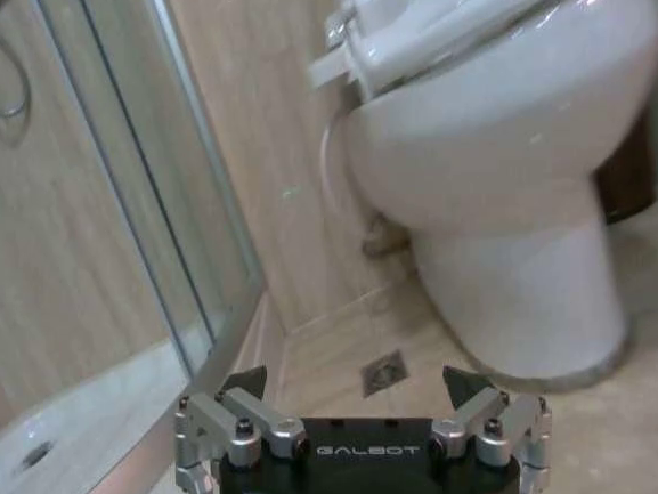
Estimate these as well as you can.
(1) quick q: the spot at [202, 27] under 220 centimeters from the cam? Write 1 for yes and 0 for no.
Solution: 1
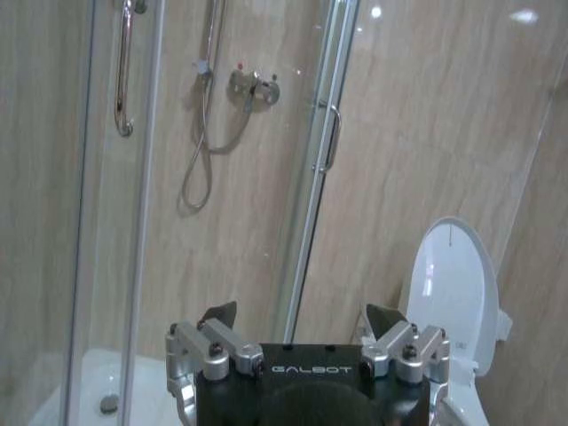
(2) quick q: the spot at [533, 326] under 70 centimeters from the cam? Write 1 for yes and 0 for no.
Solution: 0
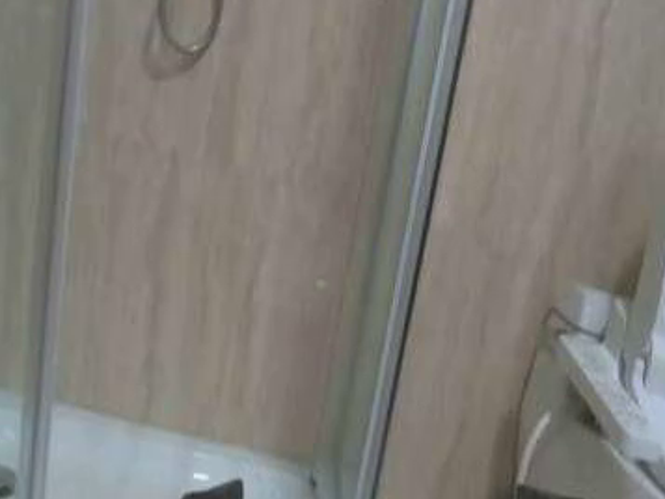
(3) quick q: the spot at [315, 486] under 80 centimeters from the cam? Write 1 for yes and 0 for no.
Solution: 0
